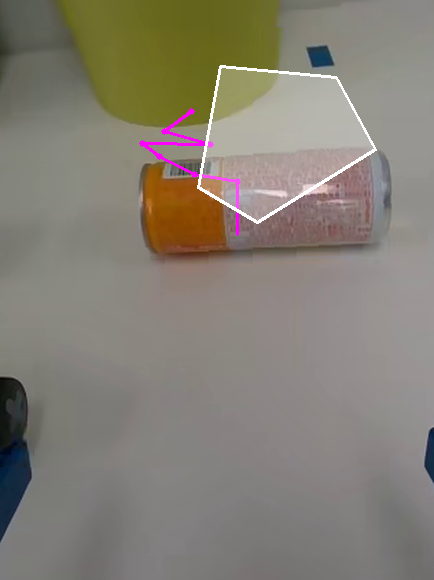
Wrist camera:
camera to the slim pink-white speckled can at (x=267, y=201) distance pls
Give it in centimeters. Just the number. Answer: 28.3
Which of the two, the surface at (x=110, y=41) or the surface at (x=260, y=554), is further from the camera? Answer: surface at (x=110, y=41)
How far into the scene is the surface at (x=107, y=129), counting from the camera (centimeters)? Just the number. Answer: 43.2
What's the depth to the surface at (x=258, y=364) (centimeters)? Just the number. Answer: 26.9
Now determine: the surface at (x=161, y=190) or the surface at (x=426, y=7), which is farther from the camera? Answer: surface at (x=426, y=7)
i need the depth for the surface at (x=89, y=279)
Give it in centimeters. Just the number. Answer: 32.3
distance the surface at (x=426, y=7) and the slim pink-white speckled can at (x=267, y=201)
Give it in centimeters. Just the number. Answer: 37.1
